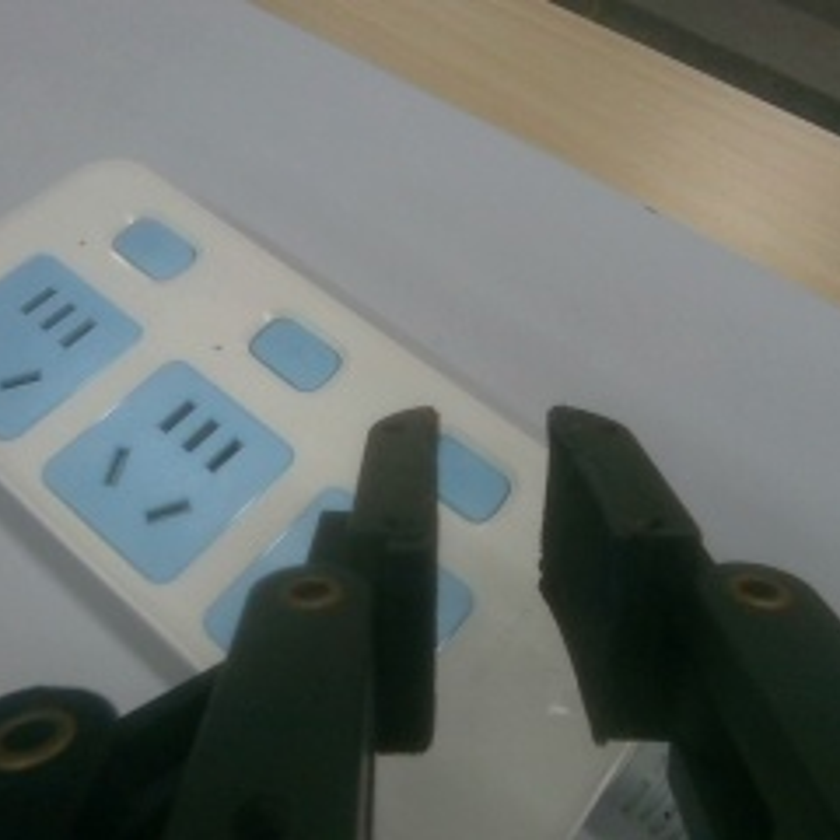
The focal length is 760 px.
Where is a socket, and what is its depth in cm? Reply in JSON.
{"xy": [162, 474], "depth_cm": 13.9}
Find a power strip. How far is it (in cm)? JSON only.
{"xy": [155, 379], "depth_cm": 14.9}
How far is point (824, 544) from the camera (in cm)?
17.2
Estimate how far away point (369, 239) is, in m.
0.21
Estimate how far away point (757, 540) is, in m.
0.17
